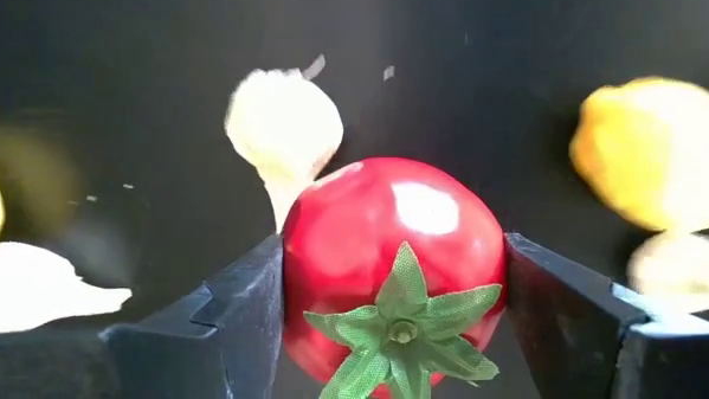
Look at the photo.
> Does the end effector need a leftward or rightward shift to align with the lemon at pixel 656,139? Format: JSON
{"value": "right"}
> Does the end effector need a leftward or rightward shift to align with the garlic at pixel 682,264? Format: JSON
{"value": "right"}
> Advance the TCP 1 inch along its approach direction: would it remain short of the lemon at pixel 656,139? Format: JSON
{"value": true}
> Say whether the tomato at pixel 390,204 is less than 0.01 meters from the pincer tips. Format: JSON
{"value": false}
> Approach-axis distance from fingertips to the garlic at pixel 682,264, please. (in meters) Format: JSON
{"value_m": 0.042}
